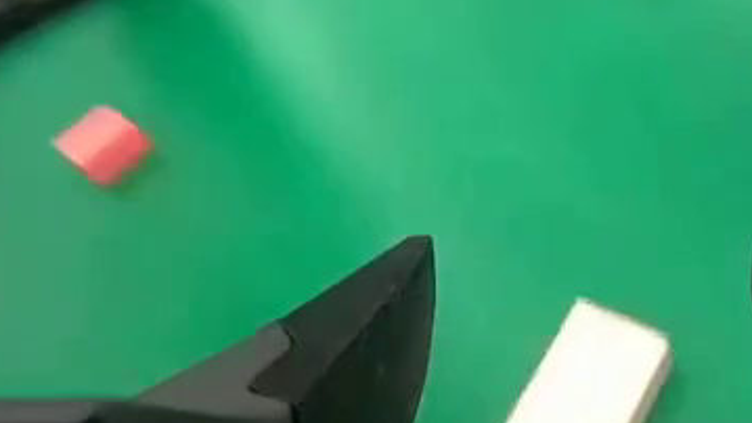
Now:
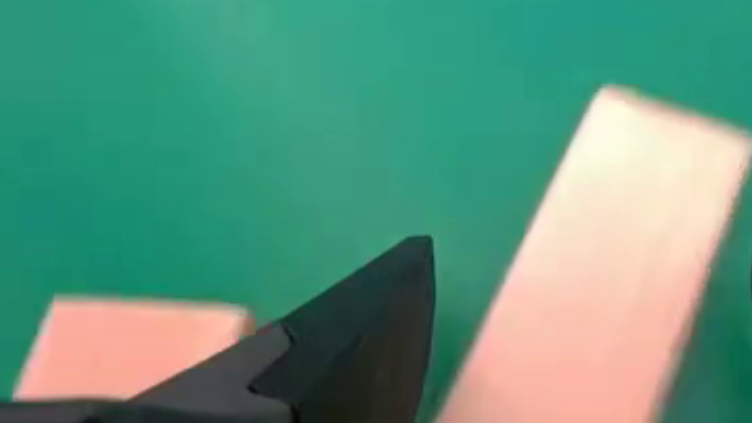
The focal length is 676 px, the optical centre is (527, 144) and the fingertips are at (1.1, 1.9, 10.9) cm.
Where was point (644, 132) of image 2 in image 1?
[601, 327]
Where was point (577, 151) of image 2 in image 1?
[559, 338]
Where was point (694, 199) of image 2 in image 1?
[629, 375]
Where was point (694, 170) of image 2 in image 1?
[629, 355]
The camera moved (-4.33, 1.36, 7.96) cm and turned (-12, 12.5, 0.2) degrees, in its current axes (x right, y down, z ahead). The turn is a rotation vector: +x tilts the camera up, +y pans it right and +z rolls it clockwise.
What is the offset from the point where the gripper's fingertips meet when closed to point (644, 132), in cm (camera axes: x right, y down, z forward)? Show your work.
In image 1: (601, 327)
Lens distortion: small
Without the rotation = (601, 327) rotated by (12, -12.5, -0.2) degrees = (453, 181)
Disparity in x = 453 − 644 = -191 px
Pixels from centre = 453 − 527 = -74 px
Depth = (focal length × move right − pixels from centre × move ahead) / disparity = (676 × (-4.33) − (-74) × 7.96) / (-191) = (-2927.08 − (-589.04)) / (-191) = -2338.04 / (-191) = 12.2 cm
Right of the camera = (x − centre x) × depth / focal length = (644 − 527) × 12.2 / 676 = 2.1 cm
Down from the camera = (y − centre y) × depth / focal length = (132 − 144) × 12.2 / 676 = -0.2 cm
Offset = (right, down, depth) − fingertips = (2.1, -0.2, 12.2) − (1.1, 1.9, 10.9) = (1.0, -2.1, 1.3) cm
Between the fingers? no
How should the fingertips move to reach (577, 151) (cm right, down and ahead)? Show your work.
In image 1: (559, 338)
Lens distortion: small
Without the rotation = (559, 338) rotated by (12, -12.5, -0.2) degrees = (412, 193)
Disparity in x = 412 − 577 = -165 px
Pixels from centre = 412 − 527 = -115 px
Depth = (focal length × move right − pixels from centre × move ahead) / disparity = (676 × (-4.33) − (-115) × 7.96) / (-165) = (-2927.08 − (-915.4)) / (-165) = -2011.68 / (-165) = 12.2 cm
Right of the camera = (x − centre x) × depth / focal length = (577 − 527) × 12.2 / 676 = 0.9 cm
Down from the camera = (y − centre y) × depth / focal length = (151 − 144) × 12.2 / 676 = 0.1 cm
Offset = (right, down, depth) − fingertips = (0.9, 0.1, 12.2) − (1.1, 1.9, 10.9) = (-0.2, -1.8, 1.3) cm
Between the fingers? no
